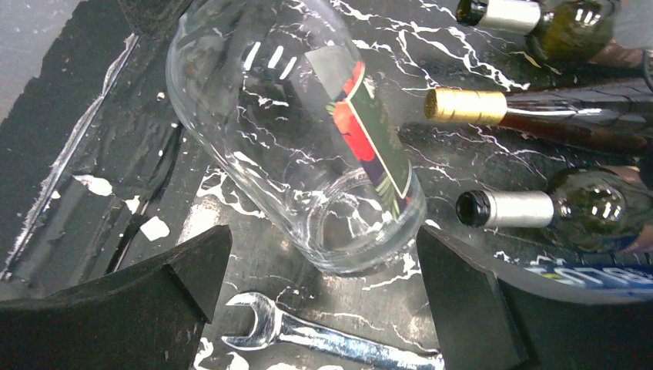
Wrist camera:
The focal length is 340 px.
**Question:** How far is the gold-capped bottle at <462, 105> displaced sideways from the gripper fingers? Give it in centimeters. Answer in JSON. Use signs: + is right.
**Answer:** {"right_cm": 11.9}

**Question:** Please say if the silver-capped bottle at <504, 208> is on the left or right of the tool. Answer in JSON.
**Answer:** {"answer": "right"}

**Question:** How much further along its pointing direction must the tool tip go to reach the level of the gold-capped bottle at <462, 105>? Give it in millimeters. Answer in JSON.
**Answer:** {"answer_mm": 152}

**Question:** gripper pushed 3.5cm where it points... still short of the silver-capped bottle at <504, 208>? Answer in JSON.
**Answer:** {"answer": true}

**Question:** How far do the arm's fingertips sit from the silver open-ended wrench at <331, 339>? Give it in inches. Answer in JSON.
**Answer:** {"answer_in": 6.2}

